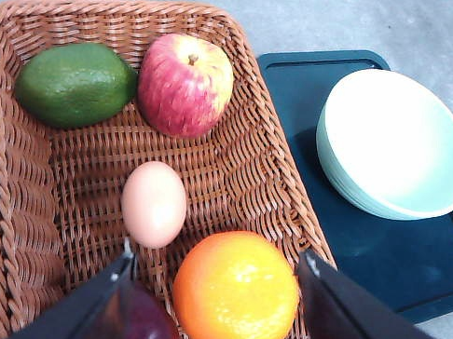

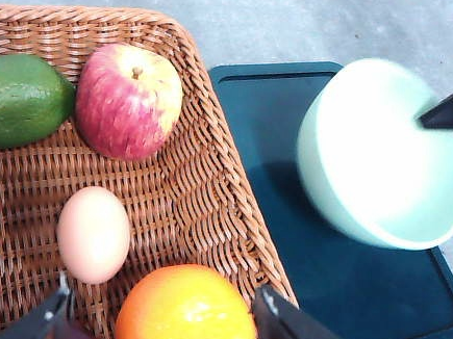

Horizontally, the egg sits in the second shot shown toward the left.
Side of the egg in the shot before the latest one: left.
